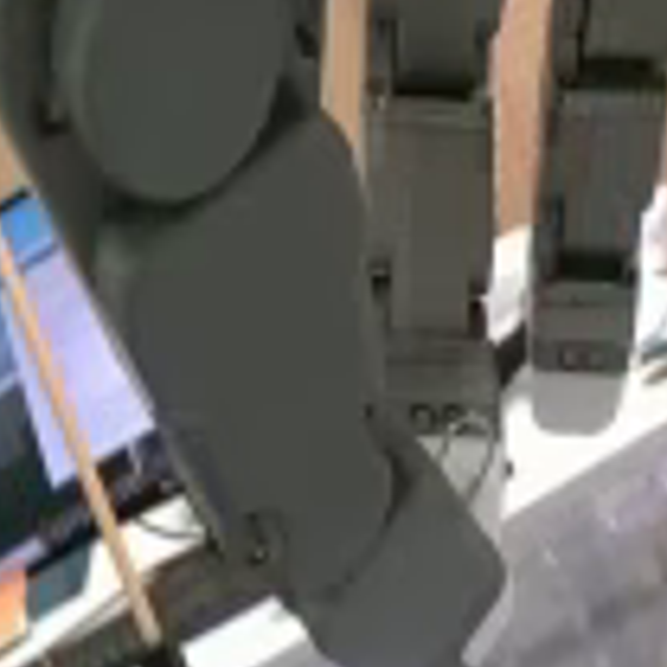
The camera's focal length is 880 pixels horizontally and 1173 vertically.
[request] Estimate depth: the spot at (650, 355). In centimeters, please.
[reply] 79.9
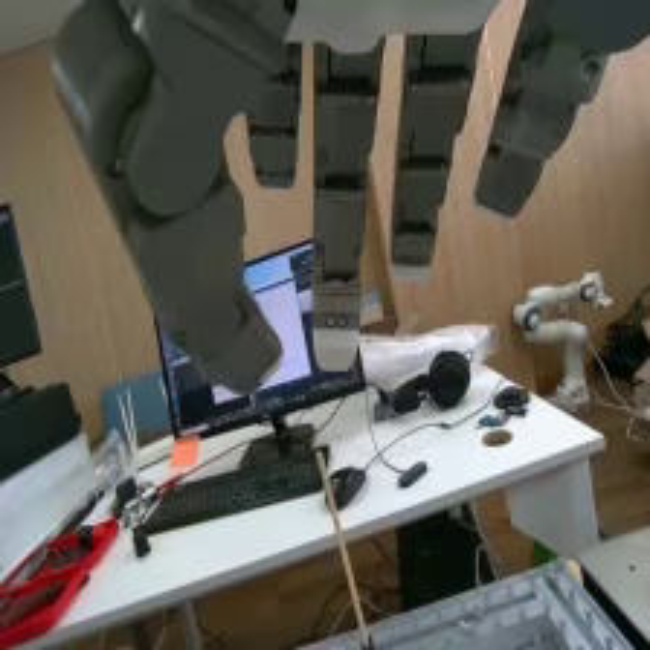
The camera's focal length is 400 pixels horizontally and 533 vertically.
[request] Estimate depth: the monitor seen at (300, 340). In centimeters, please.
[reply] 105.5
